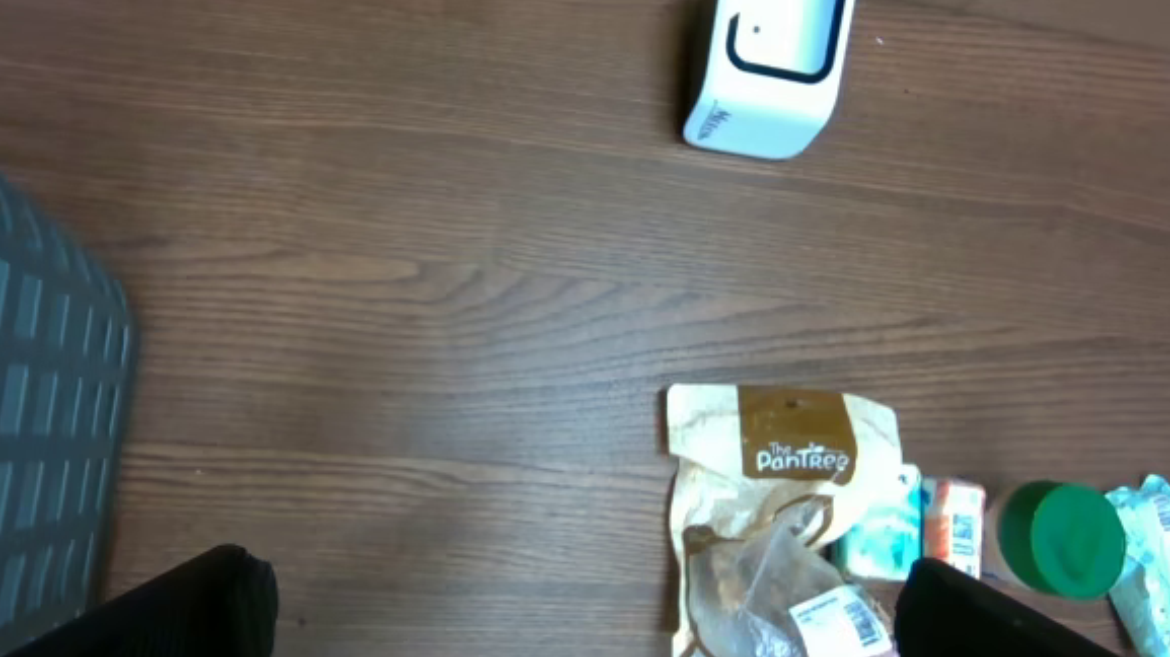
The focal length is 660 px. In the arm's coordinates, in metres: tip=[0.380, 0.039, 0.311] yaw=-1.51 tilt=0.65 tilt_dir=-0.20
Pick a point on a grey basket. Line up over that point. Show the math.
Grey basket: pixel (33, 339)
Spot straight below the gripper: (473, 495)
Offset right in the picture ~ -0.180 m
Offset up in the picture ~ 0.063 m
Picture right, in the arm's axes = (cos(yaw), sin(yaw)) = (cos(-1.51), sin(-1.51)) = (0.061, -0.998)
Picture up, in the arm's axes = (-sin(yaw), cos(yaw)) = (0.998, 0.061)
Move = offset right * picture right + offset up * picture up = -0.180 * (0.061, -0.998) + 0.063 * (0.998, 0.061) = (0.052, 0.183) m
New position = tip + move = (0.380, 0.039) + (0.052, 0.183) = (0.432, 0.222) m
Length of the move = sqrt(0.052**2 + 0.183**2) = 0.190 m
Lined up before the move (within 0.02 m)? 0.190 >= 0.02, so no
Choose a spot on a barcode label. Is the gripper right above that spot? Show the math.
Barcode label: pixel (862, 619)
Spot straight below the gripper: (473, 495)
Offset right in the picture ~ 0.219 m
Offset up in the picture ~ -0.066 m
Picture right, in the arm's axes = (cos(yaw), sin(yaw)) = (cos(-1.51), sin(-1.51)) = (0.061, -0.998)
Picture up, in the arm's axes = (-sin(yaw), cos(yaw)) = (0.998, 0.061)
Move = offset right * picture right + offset up * picture up = 0.219 * (0.061, -0.998) + (-0.066) * (0.998, 0.061) = (-0.053, -0.223) m
New position = tip + move = (0.380, 0.039) + (-0.053, -0.223) = (0.327, -0.184) m
Length of the move = sqrt((-0.053)**2 + (-0.223)**2) = 0.229 m
Lined up (within 0.02 m)? 0.229 >= 0.02, so no
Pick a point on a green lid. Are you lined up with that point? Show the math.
Green lid: pixel (1059, 524)
Spot straight below the gripper: (473, 495)
Offset right in the picture ~ 0.333 m
Offset up in the picture ~ -0.011 m
Picture right, in the arm's axes = (cos(yaw), sin(yaw)) = (cos(-1.51), sin(-1.51)) = (0.061, -0.998)
Picture up, in the arm's axes = (-sin(yaw), cos(yaw)) = (0.998, 0.061)
Move = offset right * picture right + offset up * picture up = 0.333 * (0.061, -0.998) + (-0.011) * (0.998, 0.061) = (0.009, -0.333) m
New position = tip + move = (0.380, 0.039) + (0.009, -0.333) = (0.389, -0.294) m
Length of the move = sqrt(0.009**2 + (-0.333)**2) = 0.333 m
Lined up (within 0.02 m)? 0.333 >= 0.02, so no
